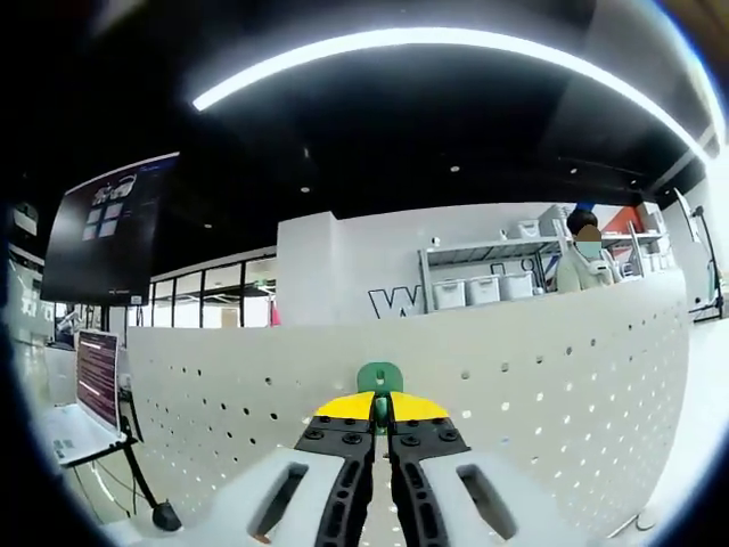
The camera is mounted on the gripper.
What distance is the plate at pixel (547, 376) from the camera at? Around 0.116 m.
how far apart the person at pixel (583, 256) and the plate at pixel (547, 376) Around 1.334 m.
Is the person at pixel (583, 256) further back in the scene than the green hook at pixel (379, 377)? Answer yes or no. Yes.
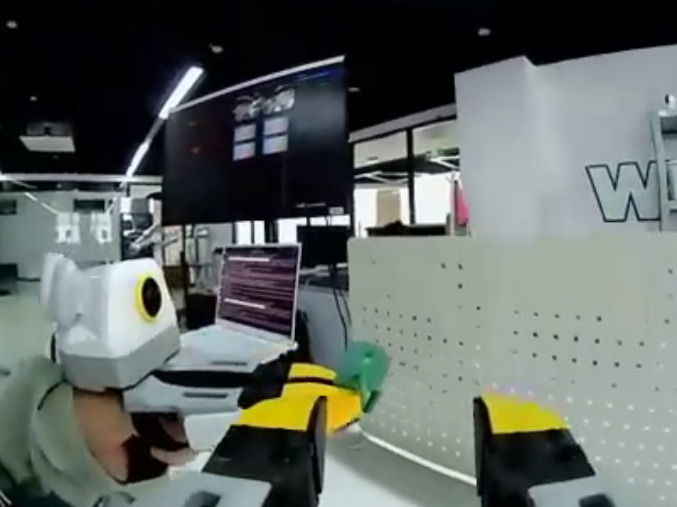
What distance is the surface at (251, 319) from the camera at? Around 0.910 m.
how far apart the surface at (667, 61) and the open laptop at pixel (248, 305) Around 3.163 m.
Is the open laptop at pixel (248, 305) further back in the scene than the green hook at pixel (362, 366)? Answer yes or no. Yes.
